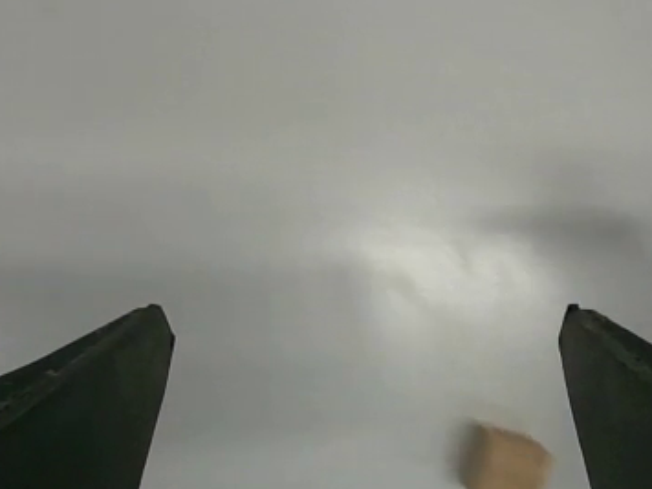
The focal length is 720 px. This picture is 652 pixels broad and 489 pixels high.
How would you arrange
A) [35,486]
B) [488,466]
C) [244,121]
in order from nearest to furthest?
1. [35,486]
2. [488,466]
3. [244,121]

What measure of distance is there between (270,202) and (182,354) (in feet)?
0.269

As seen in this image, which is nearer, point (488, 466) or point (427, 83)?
point (488, 466)

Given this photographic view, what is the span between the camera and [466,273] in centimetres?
34.9

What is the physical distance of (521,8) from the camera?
351mm

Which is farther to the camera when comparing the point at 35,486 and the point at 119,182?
the point at 119,182

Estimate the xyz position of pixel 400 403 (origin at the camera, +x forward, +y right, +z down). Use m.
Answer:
(0.347, 0.036, 0.077)

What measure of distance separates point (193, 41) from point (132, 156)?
6.1 cm

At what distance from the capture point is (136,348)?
13.6 centimetres

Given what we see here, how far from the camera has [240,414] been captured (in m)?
0.344

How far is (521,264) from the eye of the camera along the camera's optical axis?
0.350m

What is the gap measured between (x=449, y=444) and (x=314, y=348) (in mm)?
81

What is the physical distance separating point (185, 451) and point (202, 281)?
80 mm

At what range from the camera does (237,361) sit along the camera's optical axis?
0.344 m

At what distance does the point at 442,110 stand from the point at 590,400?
0.244 meters

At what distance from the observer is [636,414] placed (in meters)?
0.099

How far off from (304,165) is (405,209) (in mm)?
53

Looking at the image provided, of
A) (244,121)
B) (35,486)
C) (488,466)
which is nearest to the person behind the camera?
(35,486)

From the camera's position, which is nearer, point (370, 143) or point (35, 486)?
point (35, 486)

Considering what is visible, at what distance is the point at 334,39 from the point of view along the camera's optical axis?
34.7 centimetres

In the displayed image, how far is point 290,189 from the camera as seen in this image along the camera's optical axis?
34.6cm

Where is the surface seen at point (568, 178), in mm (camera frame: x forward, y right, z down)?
(351, 122, -33)

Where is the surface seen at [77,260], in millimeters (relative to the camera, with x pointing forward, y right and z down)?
(342, -113, 7)
